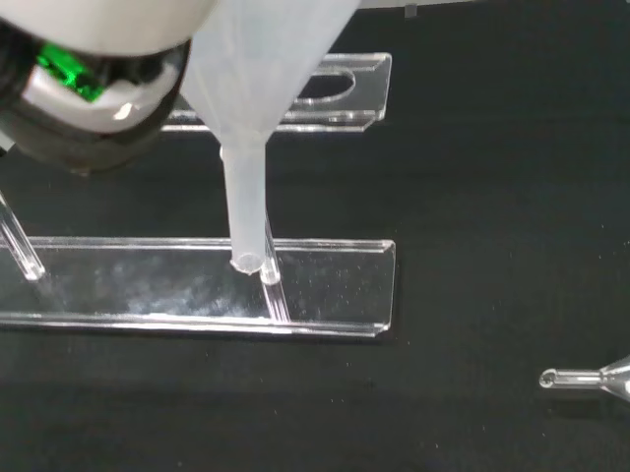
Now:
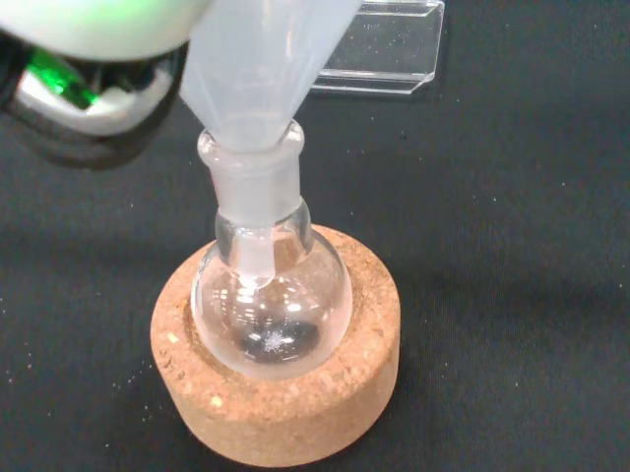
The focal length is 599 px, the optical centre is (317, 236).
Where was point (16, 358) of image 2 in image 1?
out of view
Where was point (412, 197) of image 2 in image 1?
[379, 447]
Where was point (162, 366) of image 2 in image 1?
out of view
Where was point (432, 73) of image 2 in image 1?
[389, 318]
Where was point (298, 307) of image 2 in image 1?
out of view
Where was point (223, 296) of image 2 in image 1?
out of view
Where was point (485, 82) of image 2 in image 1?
[428, 323]
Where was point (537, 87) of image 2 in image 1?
[466, 327]
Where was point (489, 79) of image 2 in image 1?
[431, 319]
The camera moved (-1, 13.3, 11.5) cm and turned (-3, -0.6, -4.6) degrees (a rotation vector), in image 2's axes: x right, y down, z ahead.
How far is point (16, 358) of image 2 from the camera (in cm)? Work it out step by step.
Match in image 1: out of view, so can't triangulate
Estimated depth ~ 22.0 cm
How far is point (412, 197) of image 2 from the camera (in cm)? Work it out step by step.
Match in image 1: (379, 447)
Lens distortion: small
Without the rotation = (379, 447) rotated by (3, 0.6, 4.6) degrees = (369, 417)
Disparity in y = 417 - 197 = 220 px
Pixels from centre = 417 - 236 = 181 px
Depth = (focal length * move down - pixels from centre * move ahead) / disparity = (599 * 13.3 - 181 * 11.5) / 220 = (7966.7 - 2081.5) / 220 = 5885.2 / 220 = 26.8 cm
